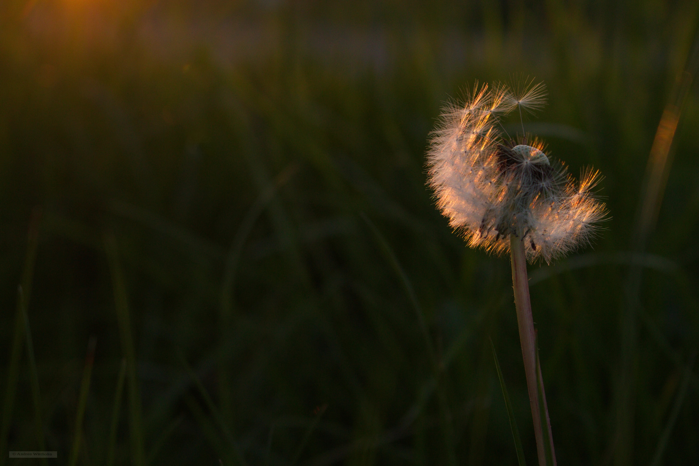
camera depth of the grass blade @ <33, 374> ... 20 cm
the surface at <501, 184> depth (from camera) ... 16 cm
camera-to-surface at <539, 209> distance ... 16 cm
